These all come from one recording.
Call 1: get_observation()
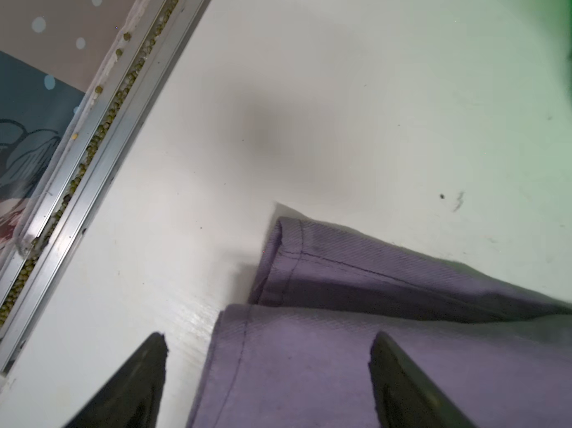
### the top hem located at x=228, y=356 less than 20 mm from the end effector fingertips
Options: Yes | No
No

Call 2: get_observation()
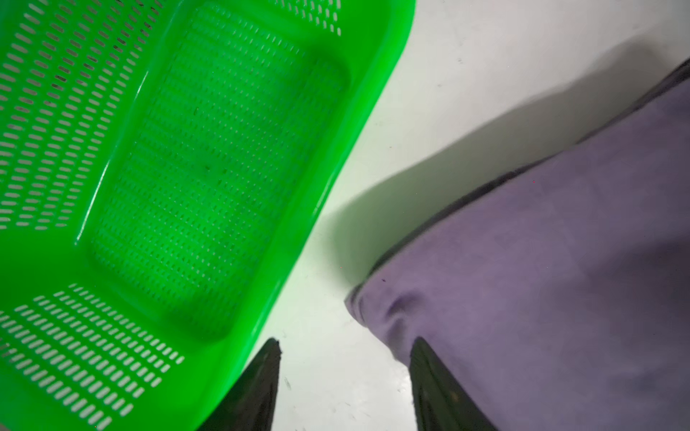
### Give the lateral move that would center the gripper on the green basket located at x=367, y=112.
15 mm right.

